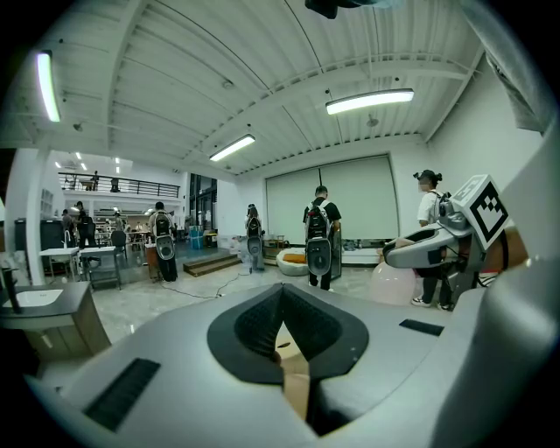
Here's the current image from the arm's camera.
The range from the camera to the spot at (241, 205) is 440.2 cm.
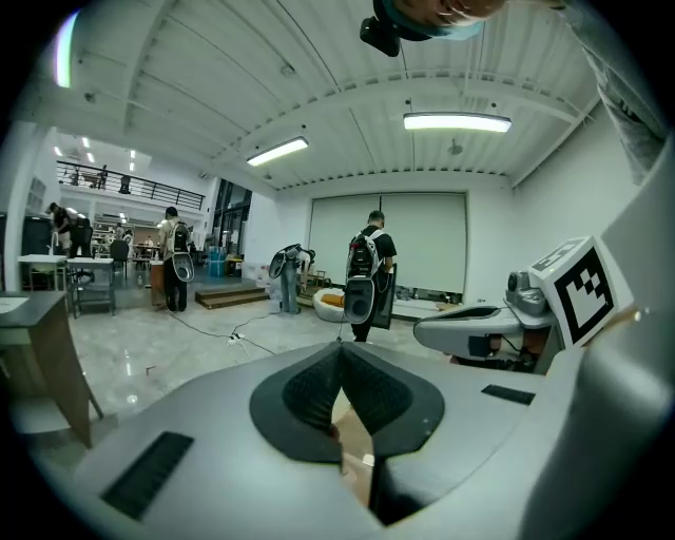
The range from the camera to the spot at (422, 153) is 216.0 cm.
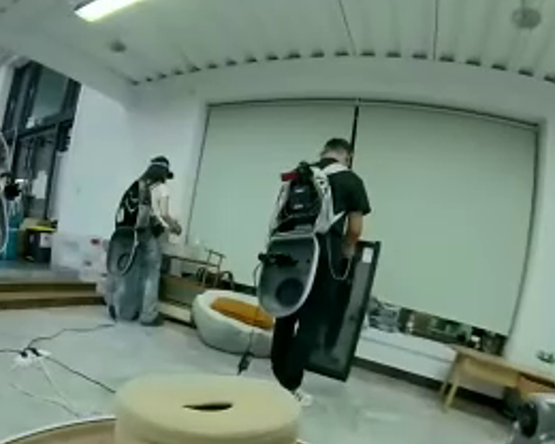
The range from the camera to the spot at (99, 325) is 208.3 cm.
